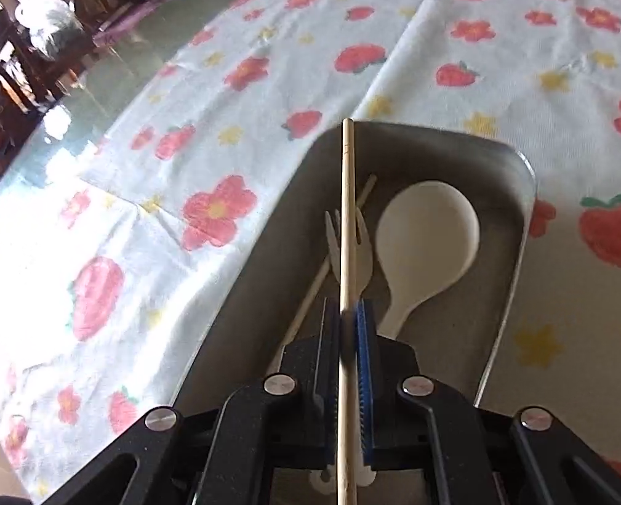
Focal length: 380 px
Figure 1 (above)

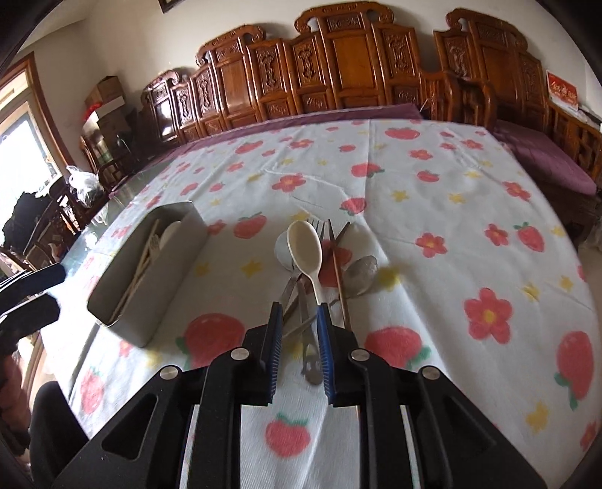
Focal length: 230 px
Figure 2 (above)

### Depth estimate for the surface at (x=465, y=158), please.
Close to 12.3 inches.

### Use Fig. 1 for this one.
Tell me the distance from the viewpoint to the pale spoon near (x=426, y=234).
The camera is 7.6 inches from the pale spoon near (x=426, y=234).

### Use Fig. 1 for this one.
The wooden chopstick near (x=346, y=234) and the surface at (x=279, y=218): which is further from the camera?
The surface at (x=279, y=218) lies farther out.

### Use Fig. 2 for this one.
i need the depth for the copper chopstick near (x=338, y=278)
Estimated at 8.5 inches.

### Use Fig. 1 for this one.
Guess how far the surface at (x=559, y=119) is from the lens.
Maybe 8.6 inches.

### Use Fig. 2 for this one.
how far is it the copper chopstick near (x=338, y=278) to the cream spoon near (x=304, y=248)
My estimate is 1.9 inches.

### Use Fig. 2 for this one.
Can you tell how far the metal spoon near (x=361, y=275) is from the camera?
The depth is 8.4 inches.

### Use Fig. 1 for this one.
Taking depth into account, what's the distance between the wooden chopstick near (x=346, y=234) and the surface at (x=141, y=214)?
Close to 9.6 inches.

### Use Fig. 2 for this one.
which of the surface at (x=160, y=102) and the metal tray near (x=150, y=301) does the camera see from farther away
The farther one is the surface at (x=160, y=102).

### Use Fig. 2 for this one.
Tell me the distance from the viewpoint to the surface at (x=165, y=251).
Depth: 9.5 inches.

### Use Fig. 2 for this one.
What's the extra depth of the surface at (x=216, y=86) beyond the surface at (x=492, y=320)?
Approximately 38.4 inches.

